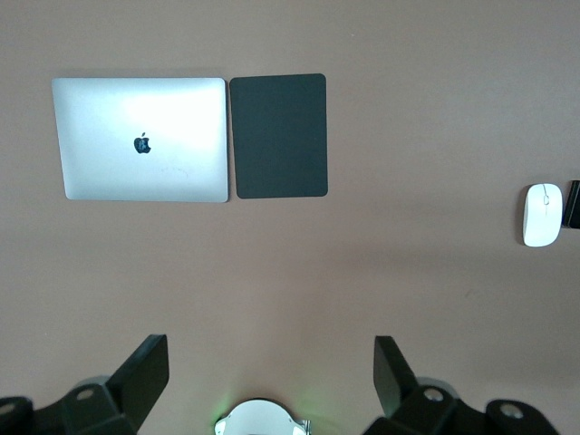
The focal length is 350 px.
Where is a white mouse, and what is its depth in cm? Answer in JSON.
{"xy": [542, 212], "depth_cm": 60.1}
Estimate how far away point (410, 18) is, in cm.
56.6
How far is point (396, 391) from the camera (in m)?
0.118
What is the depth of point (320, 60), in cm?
58.4
